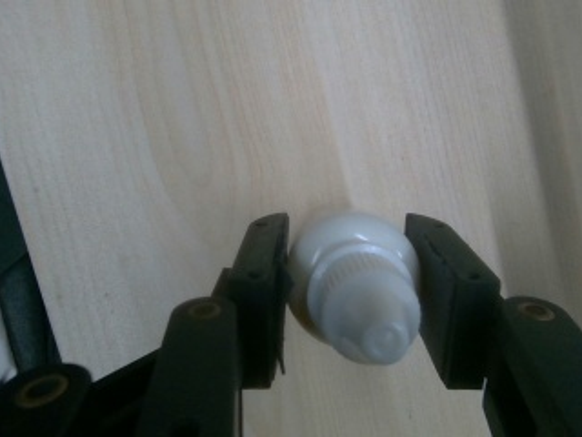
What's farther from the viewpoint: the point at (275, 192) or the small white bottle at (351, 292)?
the point at (275, 192)
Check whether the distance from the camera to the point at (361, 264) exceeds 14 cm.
no
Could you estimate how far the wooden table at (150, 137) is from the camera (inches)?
5.3 in
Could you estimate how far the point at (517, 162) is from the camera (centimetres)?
13.7 cm
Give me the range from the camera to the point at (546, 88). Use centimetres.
13.5 cm
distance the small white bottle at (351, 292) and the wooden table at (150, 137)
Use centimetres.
9.4 cm
